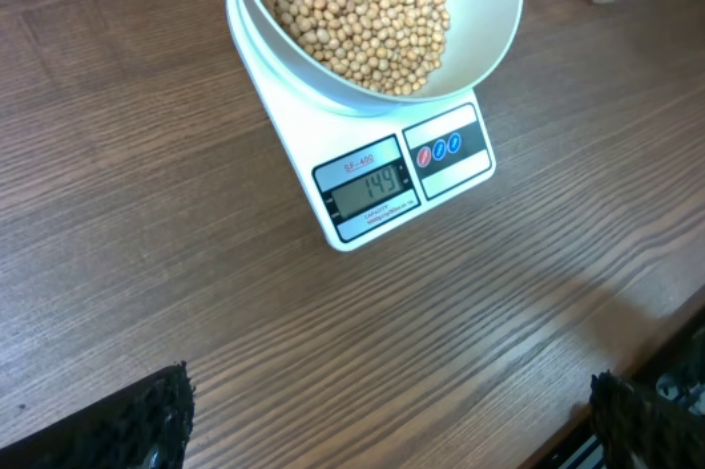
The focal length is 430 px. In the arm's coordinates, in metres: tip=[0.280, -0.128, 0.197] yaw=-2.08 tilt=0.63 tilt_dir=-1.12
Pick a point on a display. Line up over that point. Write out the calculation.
Display: pixel (377, 186)
Spot straight below the gripper: (280, 302)
Gap right in the image: about 0.062 m
Gap up in the image: about 0.080 m
Image right, in the arm's axes = (cos(yaw), sin(yaw)) = (cos(-2.08), sin(-2.08)) = (-0.487, -0.873)
Image up, in the arm's axes = (-sin(yaw), cos(yaw)) = (0.873, -0.487)
Move = gap right * image right + gap up * image up = 0.062 * (-0.487, -0.873) + 0.080 * (0.873, -0.487) = (0.040, -0.093) m
Target = tip + move = (0.280, -0.128) + (0.040, -0.093) = (0.320, -0.221) m
Length of the move = sqrt(0.040^2 + (-0.093)^2) = 0.101 m
Already lined up (within 0.02 m)? 0.101 >= 0.02, so no
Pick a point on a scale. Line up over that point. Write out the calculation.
Scale: pixel (385, 161)
Spot straight below the gripper: (280, 302)
Gap right in the image: about 0.067 m
Gap up in the image: about 0.098 m
Image right, in the arm's axes = (cos(yaw), sin(yaw)) = (cos(-2.08), sin(-2.08)) = (-0.487, -0.873)
Image up, in the arm's axes = (-sin(yaw), cos(yaw)) = (0.873, -0.487)
Move = gap right * image right + gap up * image up = 0.067 * (-0.487, -0.873) + 0.098 * (0.873, -0.487) = (0.053, -0.106) m
Target = tip + move = (0.280, -0.128) + (0.053, -0.106) = (0.333, -0.234) m
Length of the move = sqrt(0.053^2 + (-0.106)^2) = 0.119 m
Already lined up (within 0.02 m)? 0.119 >= 0.02, so no
